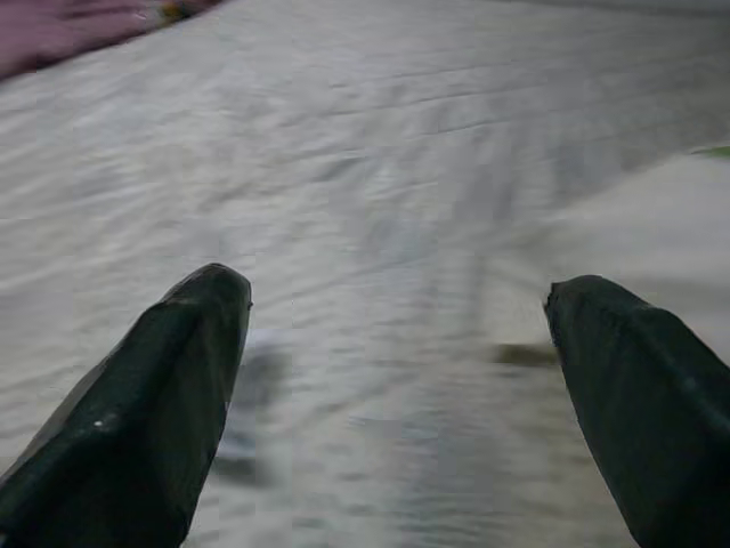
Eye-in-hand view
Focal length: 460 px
Question: Give an estimate of the distance between the surface at <199, 333> and the surface at <519, 379>. [mm]
Answer: About 244 millimeters.

Question: Say the depth of the surface at <519, 379>. [mm]
Answer: About 277 millimeters from the camera.

Question: Estimate the camera's range to the surface at <477, 272>. [mm]
Answer: Roughly 355 millimeters from the viewpoint.

Question: The surface at <262, 273> is how far from the camera (mm)?
Answer: Around 348 millimeters.

Question: Estimate the camera's range to the surface at <164, 202>. [mm]
Answer: That's 422 millimeters.

